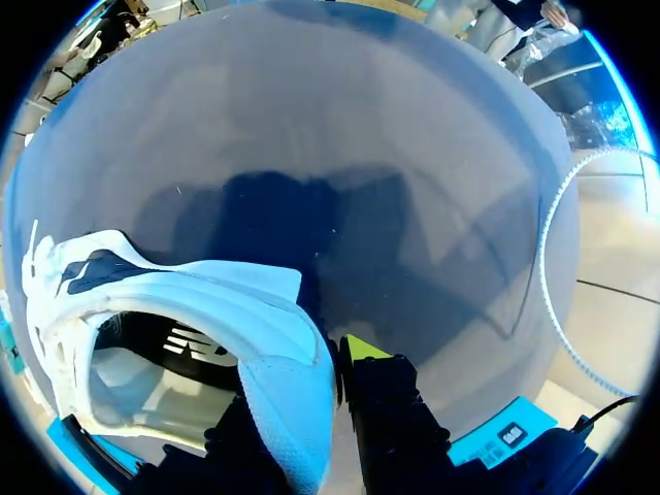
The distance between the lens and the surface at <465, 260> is 17 centimeters.
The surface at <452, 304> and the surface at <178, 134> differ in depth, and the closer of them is the surface at <178, 134>.
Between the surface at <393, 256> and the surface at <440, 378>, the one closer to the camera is the surface at <393, 256>.
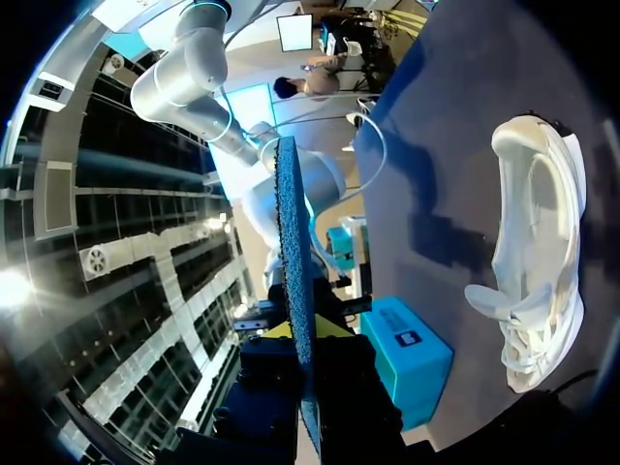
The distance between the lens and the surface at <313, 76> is 132 centimeters.
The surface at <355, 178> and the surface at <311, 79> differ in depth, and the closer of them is the surface at <311, 79>.
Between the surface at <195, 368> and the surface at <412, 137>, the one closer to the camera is the surface at <412, 137>.
